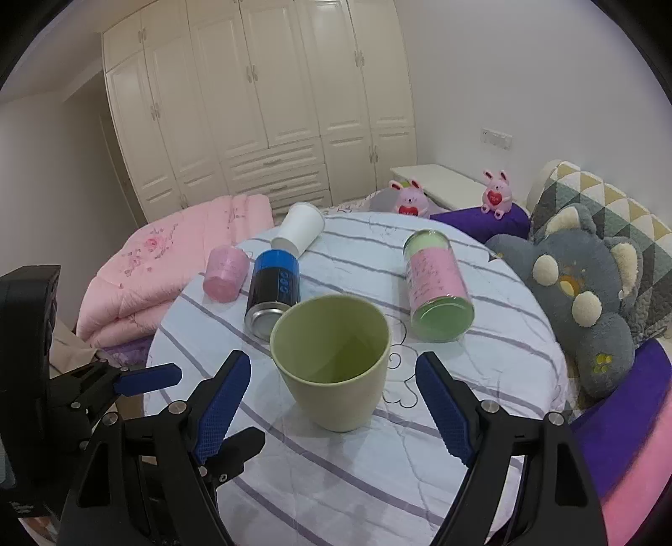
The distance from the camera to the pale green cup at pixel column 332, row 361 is 22.2 centimeters.
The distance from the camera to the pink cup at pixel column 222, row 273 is 34.4 centimeters.
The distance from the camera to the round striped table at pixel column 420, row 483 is 15.0 centimeters.
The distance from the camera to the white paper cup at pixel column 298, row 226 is 41.0 centimeters.
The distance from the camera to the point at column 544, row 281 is 55.7 centimeters.
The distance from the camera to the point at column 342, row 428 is 18.7 centimeters.
